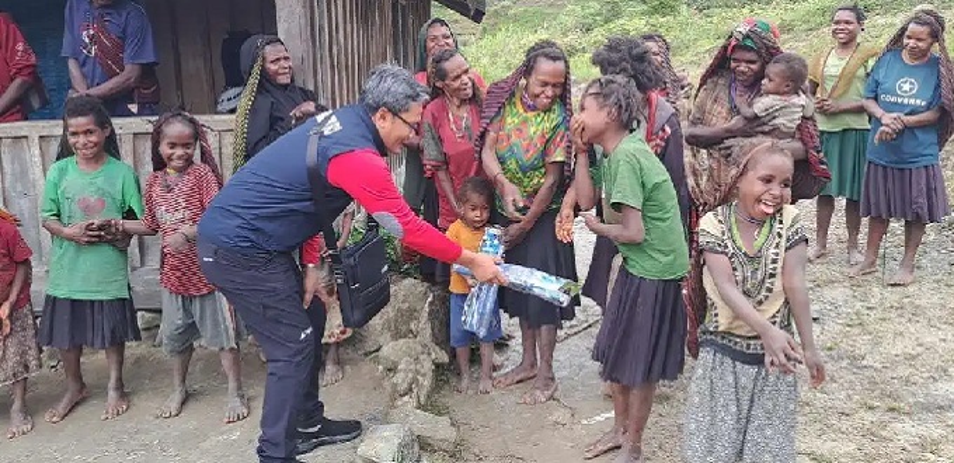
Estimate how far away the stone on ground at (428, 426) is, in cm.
396.4
